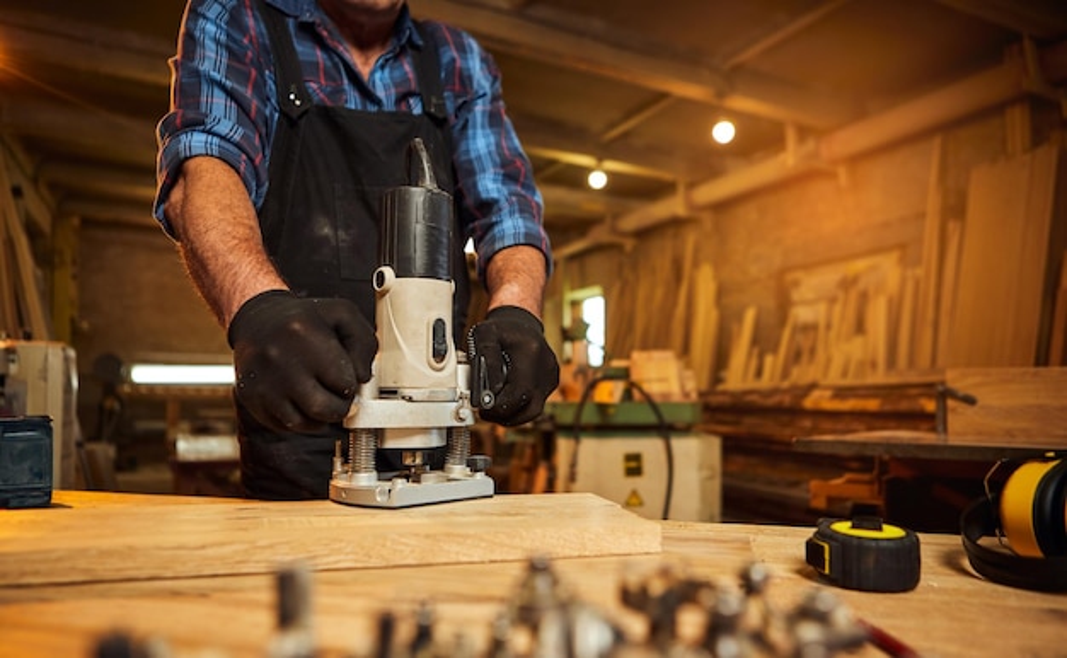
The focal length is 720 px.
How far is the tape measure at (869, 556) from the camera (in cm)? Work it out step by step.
Edges: (805, 555), (920, 555)
Real span ≈ 12.8 cm
Span in the image = 920 - 805 = 115 px
Depth = focal length · real span / span in the image = 720 · 12.8 / 115 = 80.1 cm
